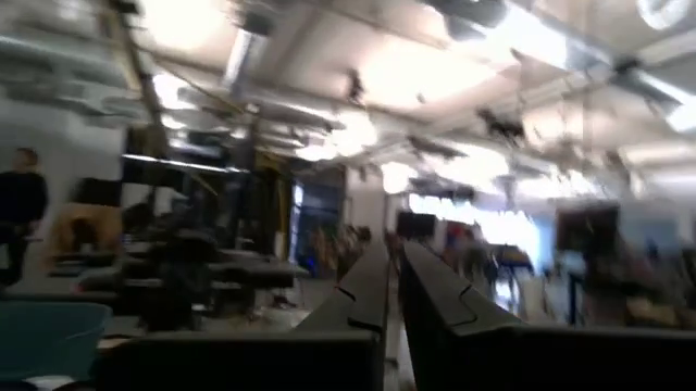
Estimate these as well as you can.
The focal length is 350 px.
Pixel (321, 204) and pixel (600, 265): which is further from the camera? pixel (321, 204)
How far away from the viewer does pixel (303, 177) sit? approximately 4.90 m
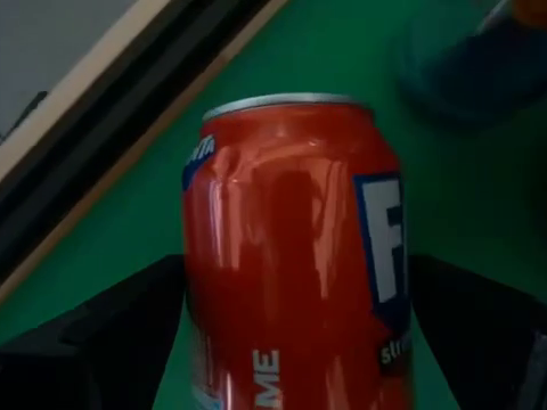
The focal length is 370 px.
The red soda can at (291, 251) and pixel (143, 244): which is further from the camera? pixel (143, 244)
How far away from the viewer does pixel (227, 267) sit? approximately 0.08 m
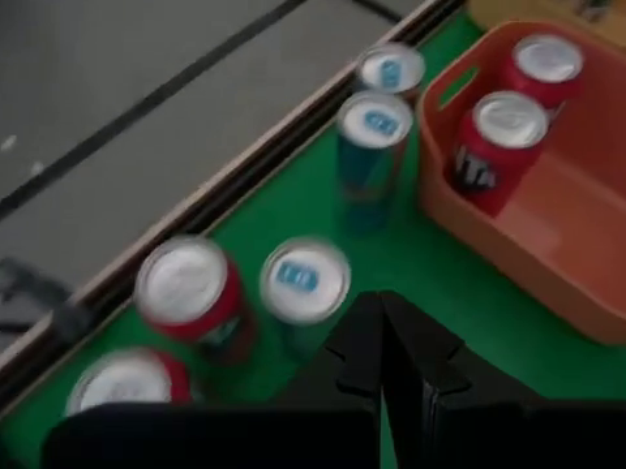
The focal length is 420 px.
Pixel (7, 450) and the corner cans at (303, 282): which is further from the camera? pixel (7, 450)
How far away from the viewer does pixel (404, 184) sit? approximately 0.43 m
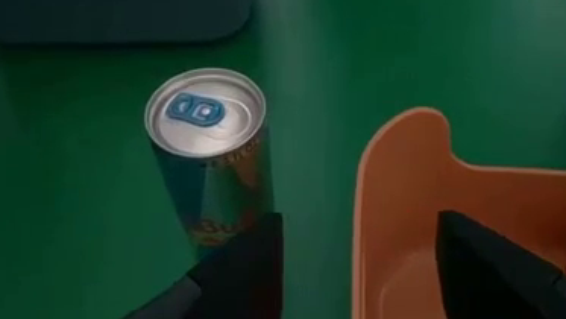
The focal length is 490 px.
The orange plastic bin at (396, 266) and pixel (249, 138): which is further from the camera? the orange plastic bin at (396, 266)
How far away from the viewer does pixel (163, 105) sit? approximately 0.22 m
